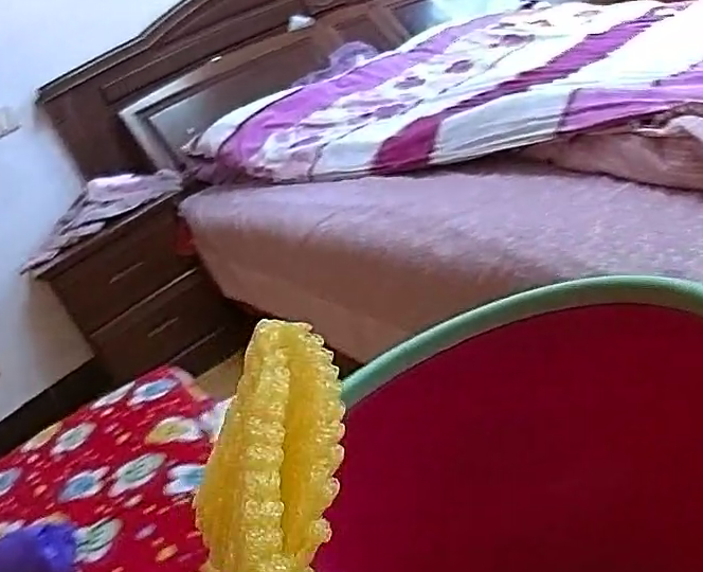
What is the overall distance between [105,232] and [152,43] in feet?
2.36

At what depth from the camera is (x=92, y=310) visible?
5.588ft

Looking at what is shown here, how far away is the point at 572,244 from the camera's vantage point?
70.2 cm

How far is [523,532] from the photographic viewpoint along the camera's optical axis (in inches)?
15.09

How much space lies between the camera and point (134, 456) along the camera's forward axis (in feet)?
1.30

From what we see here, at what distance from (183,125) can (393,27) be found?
90.6 centimetres

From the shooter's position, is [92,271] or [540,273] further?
[92,271]

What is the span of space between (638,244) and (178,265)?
1400 mm

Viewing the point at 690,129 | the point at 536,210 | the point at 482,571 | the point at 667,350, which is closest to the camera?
the point at 667,350

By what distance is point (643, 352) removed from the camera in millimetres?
307

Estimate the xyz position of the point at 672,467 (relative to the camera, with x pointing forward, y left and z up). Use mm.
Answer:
(311, -174, -88)

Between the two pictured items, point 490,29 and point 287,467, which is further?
point 490,29

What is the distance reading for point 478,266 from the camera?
0.80m

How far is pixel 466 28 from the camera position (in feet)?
7.20

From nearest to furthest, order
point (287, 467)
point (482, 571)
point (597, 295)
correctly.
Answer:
point (287, 467) < point (597, 295) < point (482, 571)

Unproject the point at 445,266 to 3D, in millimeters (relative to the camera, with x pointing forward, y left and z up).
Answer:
(858, -123, 28)

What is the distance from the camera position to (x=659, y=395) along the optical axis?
11.98 inches

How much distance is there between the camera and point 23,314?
190.5cm

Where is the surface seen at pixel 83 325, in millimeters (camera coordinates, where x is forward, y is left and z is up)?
(1688, 730, -90)

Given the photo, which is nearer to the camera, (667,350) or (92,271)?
(667,350)

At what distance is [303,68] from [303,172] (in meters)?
0.85

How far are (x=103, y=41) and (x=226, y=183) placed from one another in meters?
0.71

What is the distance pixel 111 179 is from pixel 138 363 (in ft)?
1.82
